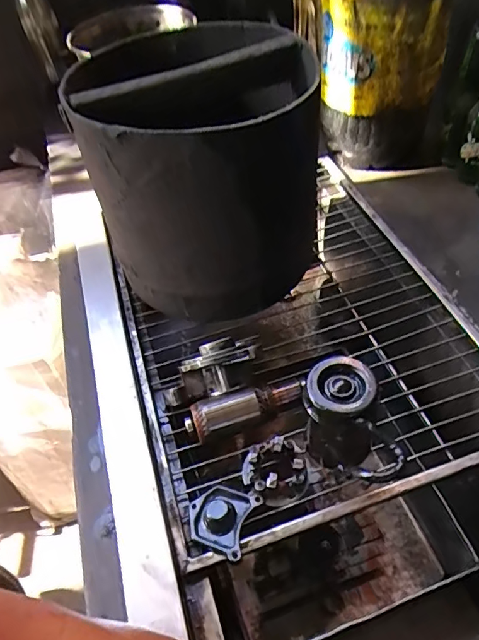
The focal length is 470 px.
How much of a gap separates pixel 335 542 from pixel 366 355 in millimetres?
382

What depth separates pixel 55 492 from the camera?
49.66 inches

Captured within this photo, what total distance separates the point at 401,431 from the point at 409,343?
127mm

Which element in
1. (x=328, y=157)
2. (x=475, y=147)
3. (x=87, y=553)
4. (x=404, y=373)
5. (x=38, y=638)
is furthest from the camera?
(x=328, y=157)

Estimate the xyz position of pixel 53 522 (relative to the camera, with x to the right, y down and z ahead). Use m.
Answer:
(-0.528, 0.574, 1.346)

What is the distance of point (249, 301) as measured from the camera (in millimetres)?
630

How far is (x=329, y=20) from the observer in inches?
27.49

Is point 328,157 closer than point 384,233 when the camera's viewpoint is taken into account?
No

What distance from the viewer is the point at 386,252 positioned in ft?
2.345

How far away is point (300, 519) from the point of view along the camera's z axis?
47.8 cm

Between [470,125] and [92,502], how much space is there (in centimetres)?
74.6

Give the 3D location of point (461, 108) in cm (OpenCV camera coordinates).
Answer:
(35.7, -34.0, 76.5)

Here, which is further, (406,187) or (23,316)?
(23,316)

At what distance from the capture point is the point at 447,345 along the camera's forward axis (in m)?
0.605

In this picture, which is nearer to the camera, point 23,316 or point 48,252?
point 23,316

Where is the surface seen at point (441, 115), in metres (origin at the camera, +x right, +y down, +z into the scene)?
(0.340, -0.344, 0.799)

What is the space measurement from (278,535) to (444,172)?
656 millimetres

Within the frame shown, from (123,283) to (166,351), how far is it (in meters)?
0.154

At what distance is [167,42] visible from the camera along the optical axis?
61.4cm

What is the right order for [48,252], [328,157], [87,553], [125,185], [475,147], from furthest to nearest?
[48,252] > [328,157] > [475,147] > [125,185] > [87,553]

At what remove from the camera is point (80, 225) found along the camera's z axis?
96.5cm

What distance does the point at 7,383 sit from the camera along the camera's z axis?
0.930 metres

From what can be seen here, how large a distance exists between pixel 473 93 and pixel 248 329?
506 millimetres
